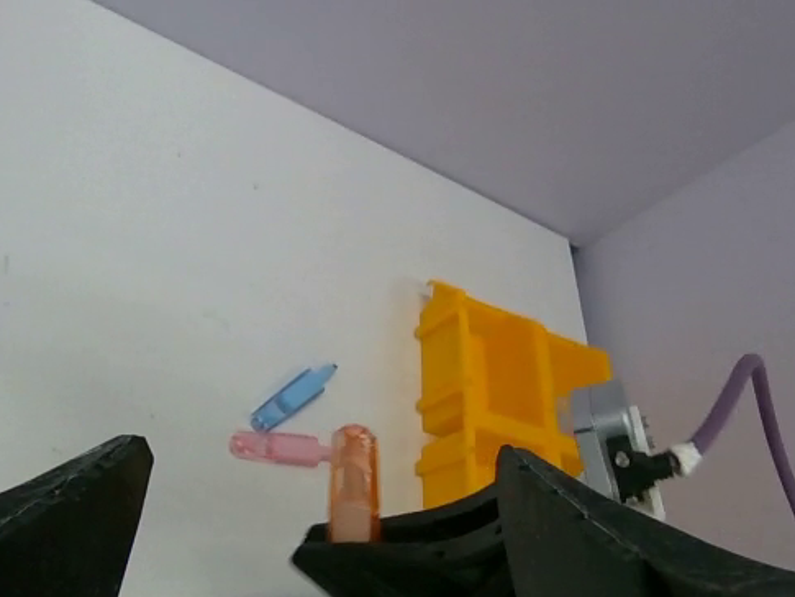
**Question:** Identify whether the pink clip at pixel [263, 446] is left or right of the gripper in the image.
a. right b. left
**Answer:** b

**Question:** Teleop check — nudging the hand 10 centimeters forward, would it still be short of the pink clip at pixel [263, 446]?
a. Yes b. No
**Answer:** a

